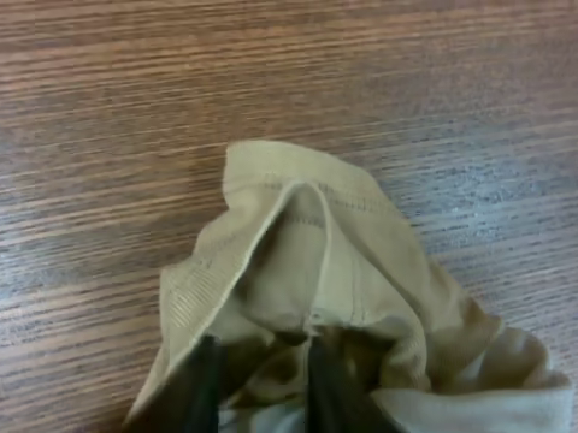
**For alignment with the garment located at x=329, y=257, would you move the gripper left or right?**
right

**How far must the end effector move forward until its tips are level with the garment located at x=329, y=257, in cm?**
1.0 centimeters

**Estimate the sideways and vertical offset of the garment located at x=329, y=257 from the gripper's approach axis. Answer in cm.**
1.6 centimeters right, 2.2 centimeters up

